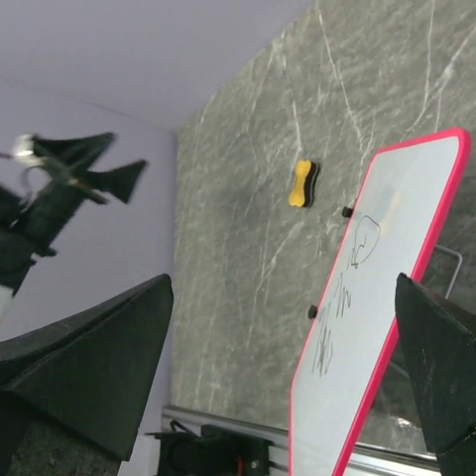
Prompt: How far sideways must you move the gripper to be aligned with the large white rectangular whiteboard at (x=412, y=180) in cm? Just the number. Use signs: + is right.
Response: 9.8

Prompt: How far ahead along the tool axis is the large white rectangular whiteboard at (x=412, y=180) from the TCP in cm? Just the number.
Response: 15.5

